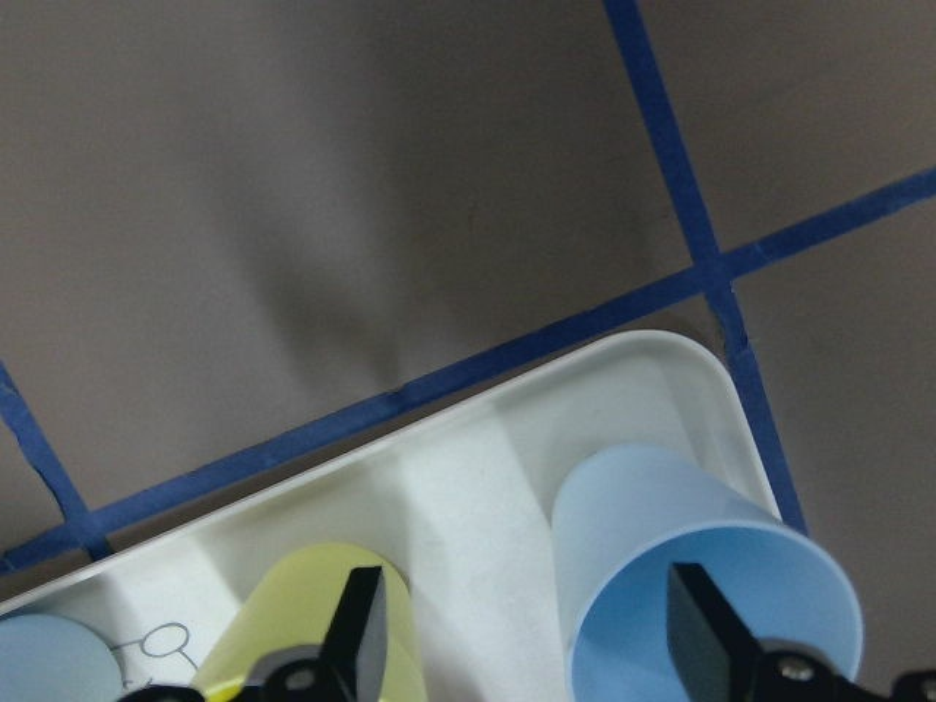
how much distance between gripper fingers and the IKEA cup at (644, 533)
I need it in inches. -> Approx. 1.3in.
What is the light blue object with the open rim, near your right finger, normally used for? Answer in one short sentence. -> It is normally used for drinking.
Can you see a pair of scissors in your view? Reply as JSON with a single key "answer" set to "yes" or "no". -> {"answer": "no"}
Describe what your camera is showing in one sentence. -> Dark gripper fingers are over a white tray holding a yellow cup and light blue items, including a cup, on a grey-brown surface marked with lines of blue tape.
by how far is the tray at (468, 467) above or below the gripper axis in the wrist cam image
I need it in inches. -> 0.3in up.
